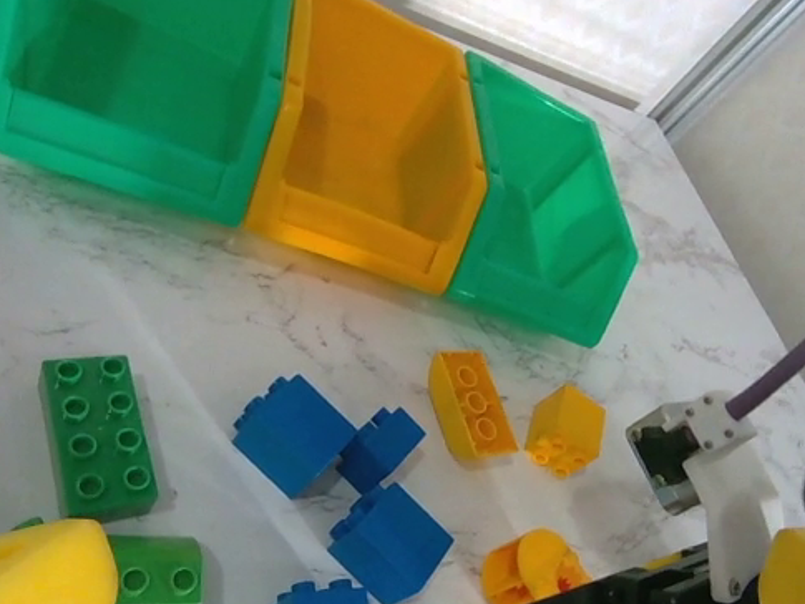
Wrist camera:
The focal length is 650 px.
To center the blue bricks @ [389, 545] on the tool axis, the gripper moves 21 mm left and 132 mm down.
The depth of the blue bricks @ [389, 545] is 276 mm.
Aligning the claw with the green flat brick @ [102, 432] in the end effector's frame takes 129 mm left and 74 mm down.
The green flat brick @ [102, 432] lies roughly 198 mm from the fingertips.
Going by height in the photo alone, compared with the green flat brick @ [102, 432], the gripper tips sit lower.
